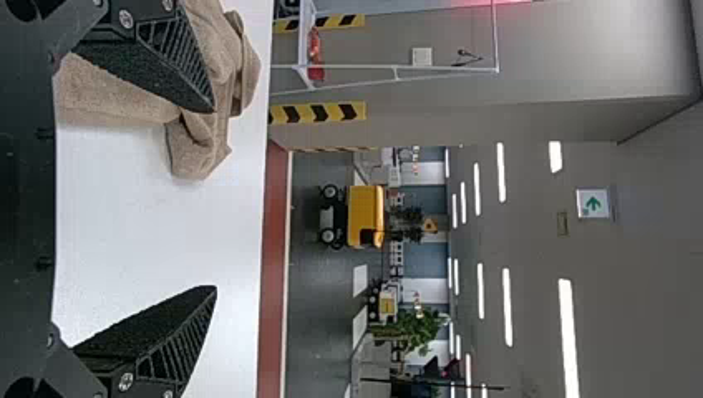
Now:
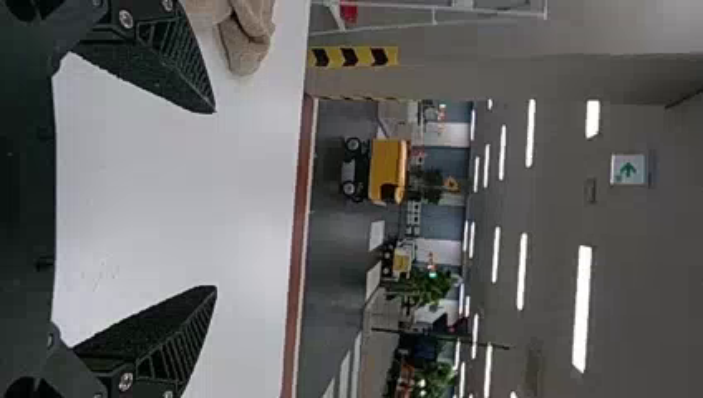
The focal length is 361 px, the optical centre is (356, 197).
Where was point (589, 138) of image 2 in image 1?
[554, 173]
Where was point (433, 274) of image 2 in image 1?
[420, 315]
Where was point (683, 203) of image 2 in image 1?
[646, 233]
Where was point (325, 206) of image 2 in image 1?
[304, 256]
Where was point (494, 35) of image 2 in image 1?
[454, 88]
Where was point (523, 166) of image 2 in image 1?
[497, 202]
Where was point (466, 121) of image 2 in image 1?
[440, 160]
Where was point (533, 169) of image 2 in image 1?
[506, 205]
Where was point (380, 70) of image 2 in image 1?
[349, 124]
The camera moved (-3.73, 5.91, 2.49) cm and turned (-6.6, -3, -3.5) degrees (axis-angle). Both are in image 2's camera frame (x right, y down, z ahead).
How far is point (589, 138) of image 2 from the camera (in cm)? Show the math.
Same point in image 1: (554, 173)
Lens distortion: small
With the camera's turn undone = (554, 173) rotated by (6.6, 3, 3.5) degrees = (585, 143)
Shift in y = 143 - 138 = 5 px, too small to triangulate
Estimated depth: about 386.1 cm
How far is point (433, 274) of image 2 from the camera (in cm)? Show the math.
Same point in image 1: (420, 315)
Lens distortion: small
With the camera's turn undone = (420, 315) rotated by (6.6, 3, 3.5) degrees = (431, 276)
Shift in x = 431 - 433 = -2 px, too small to triangulate
Estimated depth: about 916.3 cm
